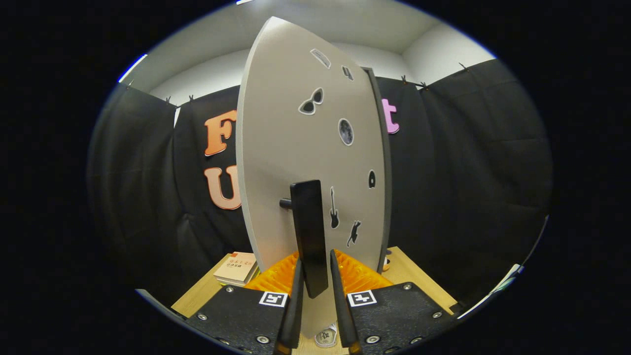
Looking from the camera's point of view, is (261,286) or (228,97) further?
(228,97)

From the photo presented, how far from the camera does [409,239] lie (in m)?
0.970

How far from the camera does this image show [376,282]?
81 mm

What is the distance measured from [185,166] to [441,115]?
1784mm

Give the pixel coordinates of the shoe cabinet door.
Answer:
(291, 148)

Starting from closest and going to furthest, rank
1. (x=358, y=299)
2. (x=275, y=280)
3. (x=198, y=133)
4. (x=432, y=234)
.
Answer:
(x=358, y=299), (x=275, y=280), (x=198, y=133), (x=432, y=234)

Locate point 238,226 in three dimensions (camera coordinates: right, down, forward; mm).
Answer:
(-489, 289, 856)

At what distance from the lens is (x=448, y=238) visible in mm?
771

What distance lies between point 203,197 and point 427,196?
1.480 m

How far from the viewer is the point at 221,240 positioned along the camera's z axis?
0.881 meters

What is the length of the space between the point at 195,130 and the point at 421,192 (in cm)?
162.9

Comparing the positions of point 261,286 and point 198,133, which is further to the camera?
point 198,133

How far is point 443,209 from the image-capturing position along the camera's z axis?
85.6cm

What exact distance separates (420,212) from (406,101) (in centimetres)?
90.9

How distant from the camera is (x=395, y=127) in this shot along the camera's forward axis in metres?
0.919

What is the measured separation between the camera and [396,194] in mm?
963

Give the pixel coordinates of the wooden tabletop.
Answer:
(416, 278)

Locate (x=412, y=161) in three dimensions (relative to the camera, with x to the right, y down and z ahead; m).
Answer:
(0.615, -0.171, 0.935)

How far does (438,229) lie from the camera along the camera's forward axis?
88.0 centimetres
